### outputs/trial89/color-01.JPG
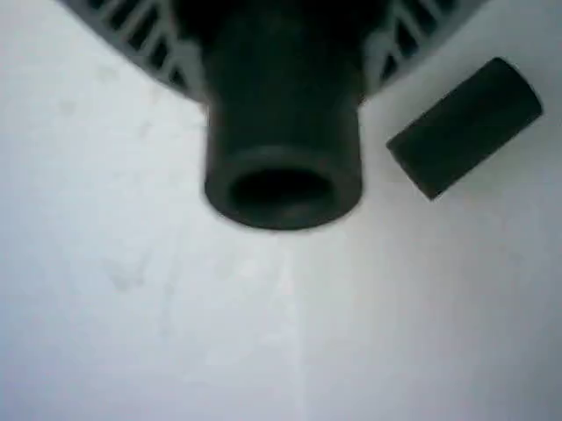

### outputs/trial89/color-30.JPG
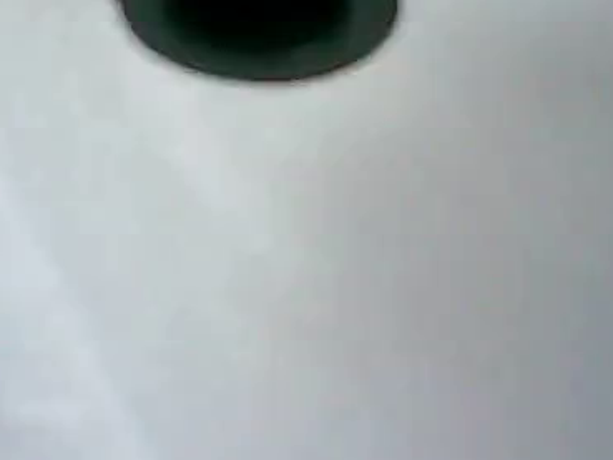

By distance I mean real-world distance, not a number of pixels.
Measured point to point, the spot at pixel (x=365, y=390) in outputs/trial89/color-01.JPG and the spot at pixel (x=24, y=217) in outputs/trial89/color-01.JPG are 231 millimetres apart.
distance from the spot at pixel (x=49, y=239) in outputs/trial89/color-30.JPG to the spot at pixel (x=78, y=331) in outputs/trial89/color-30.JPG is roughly 30 millimetres
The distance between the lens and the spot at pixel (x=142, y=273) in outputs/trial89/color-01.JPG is 237 millimetres.
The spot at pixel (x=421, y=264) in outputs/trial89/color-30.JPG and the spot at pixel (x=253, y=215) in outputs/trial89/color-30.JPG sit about 44 millimetres from each other.
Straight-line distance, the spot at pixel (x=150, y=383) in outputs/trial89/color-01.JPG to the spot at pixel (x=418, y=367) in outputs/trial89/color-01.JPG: 147 millimetres.
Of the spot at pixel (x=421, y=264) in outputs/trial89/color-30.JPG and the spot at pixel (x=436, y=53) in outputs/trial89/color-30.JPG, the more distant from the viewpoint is the spot at pixel (x=421, y=264) in outputs/trial89/color-30.JPG.
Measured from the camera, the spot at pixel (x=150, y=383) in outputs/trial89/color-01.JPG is 220 millimetres away.
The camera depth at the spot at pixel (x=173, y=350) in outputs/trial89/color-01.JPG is 224 millimetres.
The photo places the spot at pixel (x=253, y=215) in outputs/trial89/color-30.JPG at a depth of 178 millimetres.
